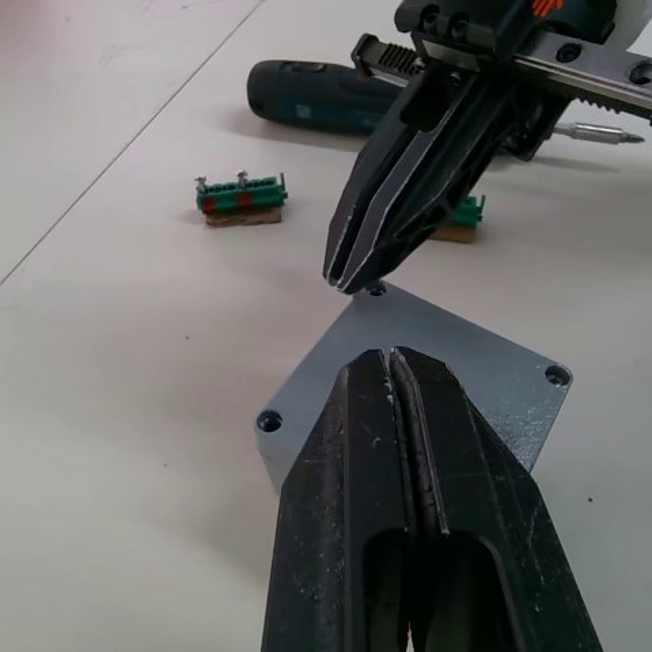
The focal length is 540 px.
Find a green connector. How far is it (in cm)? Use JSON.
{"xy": [249, 193], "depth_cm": 28.7}
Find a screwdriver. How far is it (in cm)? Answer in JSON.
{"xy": [315, 95], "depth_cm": 31.7}
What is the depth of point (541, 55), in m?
0.143
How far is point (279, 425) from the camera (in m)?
0.153
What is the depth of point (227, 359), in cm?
24.6
